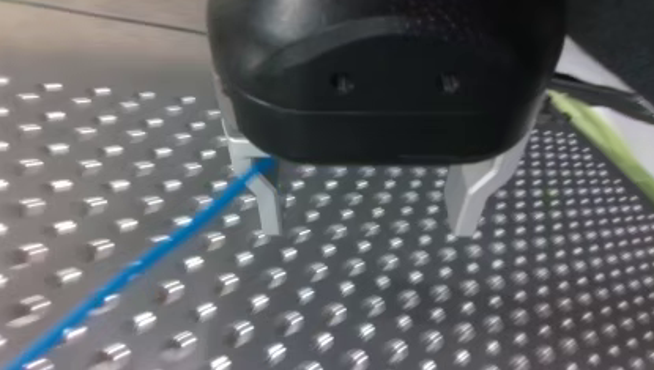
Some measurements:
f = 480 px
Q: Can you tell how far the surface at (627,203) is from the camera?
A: 38.7cm
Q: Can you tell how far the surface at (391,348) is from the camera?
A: 18.6cm
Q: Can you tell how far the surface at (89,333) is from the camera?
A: 14.4cm
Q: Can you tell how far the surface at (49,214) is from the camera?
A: 16.7cm
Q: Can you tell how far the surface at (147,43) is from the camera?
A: 26.6cm
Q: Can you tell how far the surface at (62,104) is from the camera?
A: 20.7cm
